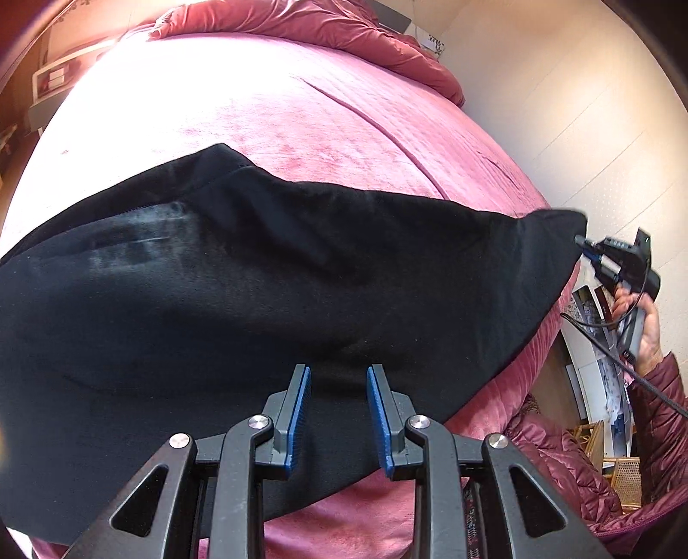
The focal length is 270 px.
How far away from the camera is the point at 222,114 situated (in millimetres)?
238

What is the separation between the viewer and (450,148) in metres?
0.473

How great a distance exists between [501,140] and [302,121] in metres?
1.946

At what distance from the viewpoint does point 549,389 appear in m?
1.192

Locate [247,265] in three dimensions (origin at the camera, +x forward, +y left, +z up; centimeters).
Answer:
(15.3, 5.5, 2.1)

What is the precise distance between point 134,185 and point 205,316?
0.382ft

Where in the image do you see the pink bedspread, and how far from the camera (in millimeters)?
(344, 121), 324 millimeters

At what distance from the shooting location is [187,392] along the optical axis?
0.115 meters

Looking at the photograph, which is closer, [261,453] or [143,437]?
[261,453]

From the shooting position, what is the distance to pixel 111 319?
103 mm

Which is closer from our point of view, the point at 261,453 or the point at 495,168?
the point at 261,453

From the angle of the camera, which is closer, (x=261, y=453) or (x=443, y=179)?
(x=261, y=453)

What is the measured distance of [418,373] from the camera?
0.568 ft

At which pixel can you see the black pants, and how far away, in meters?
(266, 274), 0.156 meters

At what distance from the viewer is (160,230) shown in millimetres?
136

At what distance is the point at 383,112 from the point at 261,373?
0.514m

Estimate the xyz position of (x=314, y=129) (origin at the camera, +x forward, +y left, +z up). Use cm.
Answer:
(28.4, 2.8, 21.7)

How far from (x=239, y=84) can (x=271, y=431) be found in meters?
0.457

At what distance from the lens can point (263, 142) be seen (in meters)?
0.238
